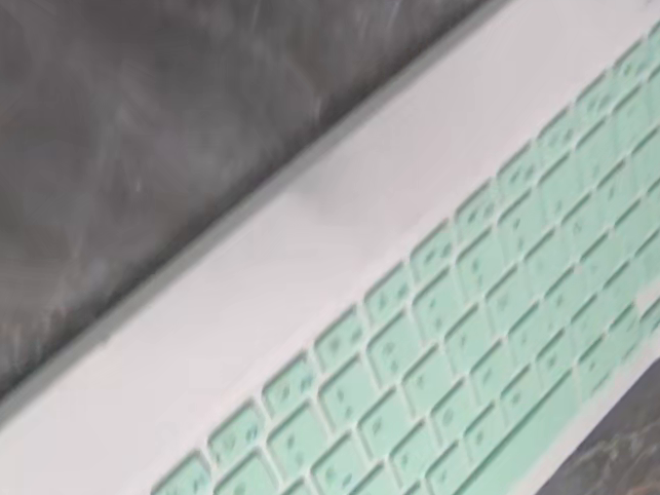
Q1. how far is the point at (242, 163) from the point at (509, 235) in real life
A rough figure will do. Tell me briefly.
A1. roughly 9cm

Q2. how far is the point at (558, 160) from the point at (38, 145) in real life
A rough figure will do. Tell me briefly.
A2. roughly 15cm

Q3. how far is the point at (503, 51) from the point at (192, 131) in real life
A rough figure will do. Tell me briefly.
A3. roughly 9cm

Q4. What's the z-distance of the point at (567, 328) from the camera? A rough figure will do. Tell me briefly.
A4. Roughly 24cm.

